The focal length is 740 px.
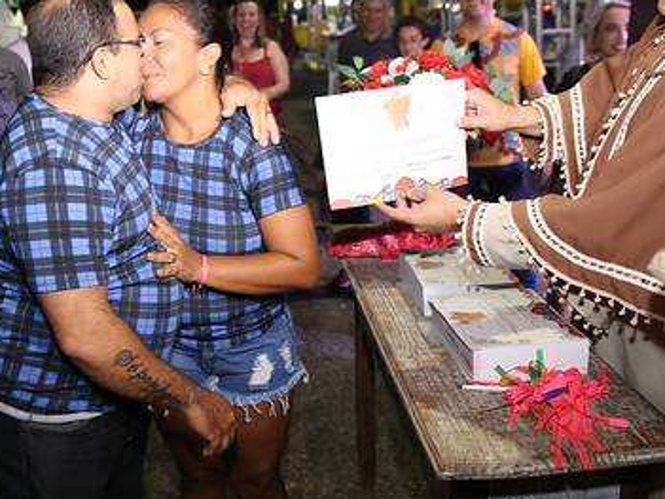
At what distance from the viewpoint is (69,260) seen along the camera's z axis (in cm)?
167

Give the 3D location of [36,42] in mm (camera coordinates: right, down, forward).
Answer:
(-731, -510, 1781)

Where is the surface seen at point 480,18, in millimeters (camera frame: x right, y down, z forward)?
(1037, -1624, 5098)

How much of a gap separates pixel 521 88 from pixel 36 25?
4126 millimetres

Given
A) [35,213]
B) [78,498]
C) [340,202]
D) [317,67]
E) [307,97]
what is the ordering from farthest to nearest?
[317,67] > [307,97] > [340,202] > [78,498] > [35,213]

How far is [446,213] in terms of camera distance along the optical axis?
2231mm

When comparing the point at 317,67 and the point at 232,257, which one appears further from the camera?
the point at 317,67

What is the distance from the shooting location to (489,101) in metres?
2.77

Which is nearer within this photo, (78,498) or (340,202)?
(78,498)

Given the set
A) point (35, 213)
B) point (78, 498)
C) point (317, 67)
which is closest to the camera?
point (35, 213)

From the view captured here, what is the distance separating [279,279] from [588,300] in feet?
2.83

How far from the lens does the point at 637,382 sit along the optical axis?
7.42 feet

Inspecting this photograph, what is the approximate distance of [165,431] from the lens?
244 cm

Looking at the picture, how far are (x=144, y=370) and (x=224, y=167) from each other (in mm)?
687

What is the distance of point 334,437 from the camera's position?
4067 millimetres

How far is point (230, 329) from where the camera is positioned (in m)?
2.33

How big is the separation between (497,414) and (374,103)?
3.25 ft

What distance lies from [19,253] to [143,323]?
39cm

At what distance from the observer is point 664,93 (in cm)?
196

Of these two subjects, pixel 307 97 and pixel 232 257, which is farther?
pixel 307 97

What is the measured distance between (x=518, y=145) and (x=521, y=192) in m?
2.23

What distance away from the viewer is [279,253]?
2227mm

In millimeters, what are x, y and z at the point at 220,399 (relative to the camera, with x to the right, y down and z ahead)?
(-314, 416, 2110)
